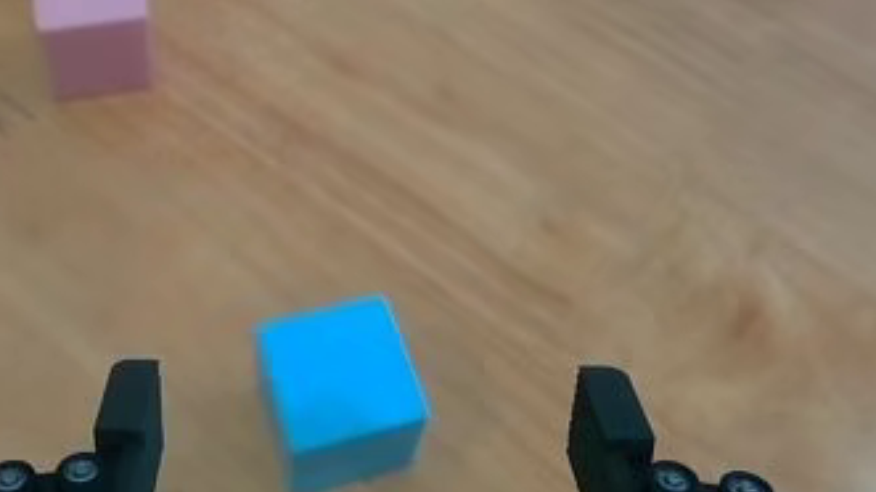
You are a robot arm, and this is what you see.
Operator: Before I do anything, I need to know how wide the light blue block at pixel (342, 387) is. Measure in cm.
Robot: Close to 3.2 cm.
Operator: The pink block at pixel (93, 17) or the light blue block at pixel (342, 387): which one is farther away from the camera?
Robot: The pink block is deeper.
